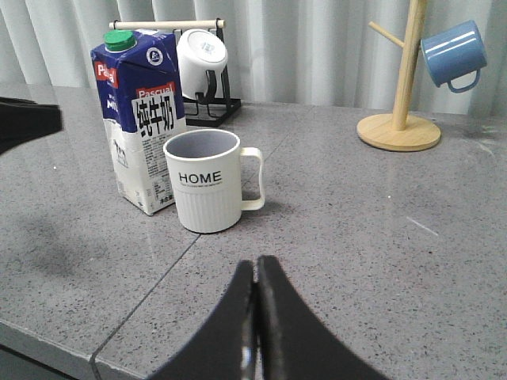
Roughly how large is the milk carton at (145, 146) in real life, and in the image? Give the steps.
Physical size ≈ 20.5 cm
Endpoints: (131, 31), (154, 212)
Size in pixels = sqrt((154 - 131)^2 + (212 - 31)^2) = 182 px
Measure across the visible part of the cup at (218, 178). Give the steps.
Physical size ≈ 11.3 cm
Endpoints: (207, 129), (229, 226)
Size in pixels = sqrt((229 - 207)^2 + (226 - 129)^2) = 99 px
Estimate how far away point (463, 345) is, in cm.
30.0
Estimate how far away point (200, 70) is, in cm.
64.8
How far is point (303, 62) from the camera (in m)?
0.81
